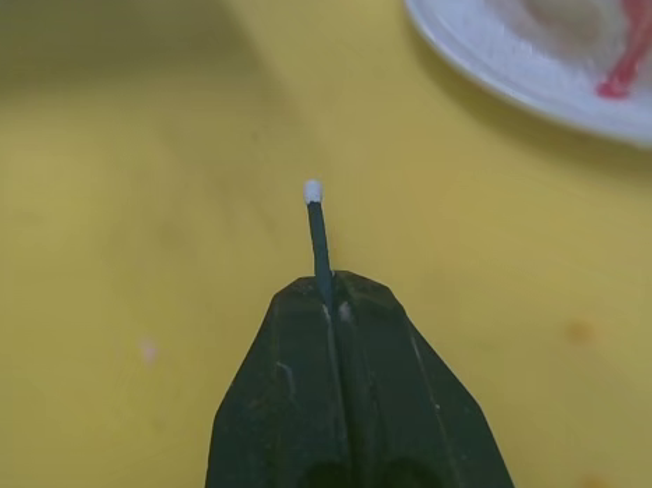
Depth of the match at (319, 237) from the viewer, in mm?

113 mm

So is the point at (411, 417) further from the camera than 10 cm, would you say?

no

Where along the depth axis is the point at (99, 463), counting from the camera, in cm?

9 cm

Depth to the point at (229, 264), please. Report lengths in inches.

5 in

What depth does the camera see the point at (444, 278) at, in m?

0.12 m

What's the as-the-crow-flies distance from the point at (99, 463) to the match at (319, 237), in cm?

6 cm

